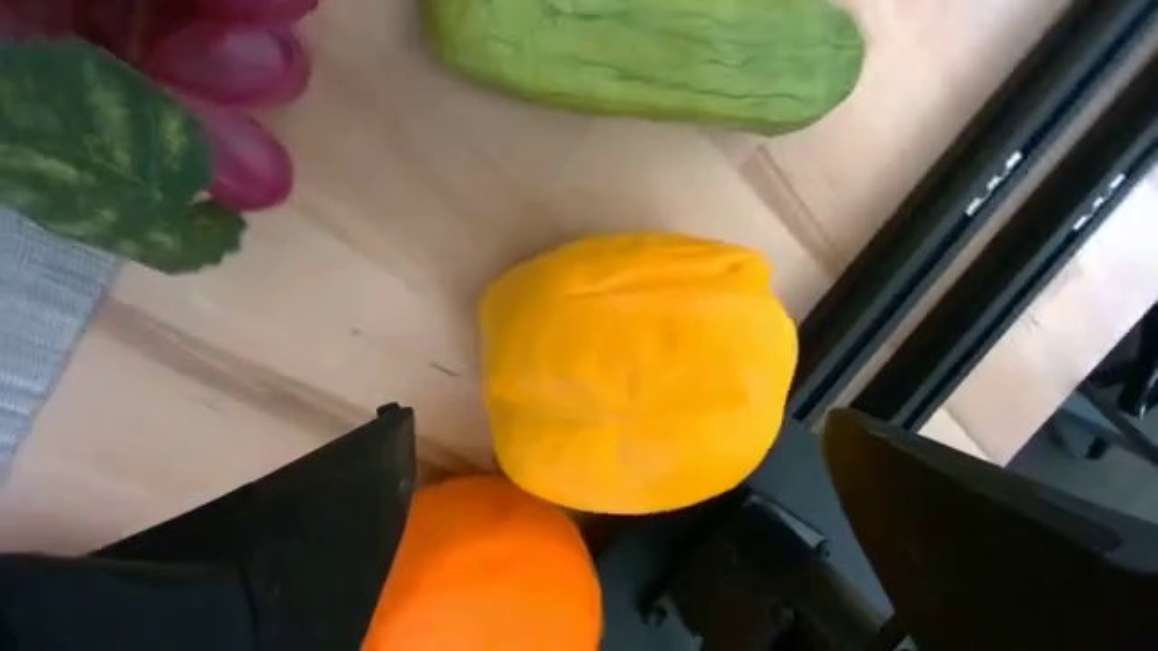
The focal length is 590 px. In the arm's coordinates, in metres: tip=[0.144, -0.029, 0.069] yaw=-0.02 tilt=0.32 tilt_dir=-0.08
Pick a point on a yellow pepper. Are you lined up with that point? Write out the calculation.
Yellow pepper: at (637, 369)
Spot straight below the gripper: (574, 356)
Error right in the image ≈ 0.014 m
Error up in the image ≈ -0.003 m
Image right, in the arm's axes = (cos(yaw), sin(yaw)) = (cos(-0.02), sin(-0.02)) = (1.000, -0.020)
Image up, in the arm's axes = (-sin(yaw), cos(yaw)) = (0.020, 1.000)
Move = error right × image right + error up × image up = 0.014 × (1.000, -0.020) + (-0.003) × (0.020, 1.000) = (0.014, -0.003) m
Target = tip + move = (0.144, -0.029) + (0.014, -0.003) = (0.158, -0.032) m
Distance to move = √(0.014² + (-0.003)²) = 0.014 m
Lined up (within 0.02 m)? 0.014 < 0.02, so yes
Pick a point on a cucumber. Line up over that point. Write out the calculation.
Cucumber: at (643, 53)
Spot straight below the gripper: (574, 356)
Error right in the image ≈ 0.021 m
Error up in the image ≈ 0.067 m
Image right, in the arm's axes = (cos(yaw), sin(yaw)) = (cos(-0.02), sin(-0.02)) = (1.000, -0.020)
Image up, in the arm's axes = (-sin(yaw), cos(yaw)) = (0.020, 1.000)
Move = error right × image right + error up × image up = 0.021 × (1.000, -0.020) + 0.067 × (0.020, 1.000) = (0.022, 0.067) m
Target = tip + move = (0.144, -0.029) + (0.022, 0.067) = (0.166, 0.038) m
Distance to move = √(0.022² + 0.067²) = 0.071 m
Lined up before moving (within 0.02 m)? 0.071 ≥ 0.02, so no
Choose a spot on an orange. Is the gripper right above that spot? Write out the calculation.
Orange: at (489, 570)
Spot straight below the gripper: (574, 356)
Error right in the image ≈ -0.023 m
Error up in the image ≈ -0.061 m
Image right, in the arm's axes = (cos(yaw), sin(yaw)) = (cos(-0.02), sin(-0.02)) = (1.000, -0.020)
Image up, in the arm's axes = (-sin(yaw), cos(yaw)) = (0.020, 1.000)
Move = error right × image right + error up × image up = -0.023 × (1.000, -0.020) + (-0.061) × (0.020, 1.000) = (-0.024, -0.061) m
Target = tip + move = (0.144, -0.029) + (-0.024, -0.061) = (0.120, -0.090) m
Distance to move = √((-0.024)² + (-0.061)²) = 0.066 m
Lined up (within 0.02 m)? 0.066 ≥ 0.02, so no
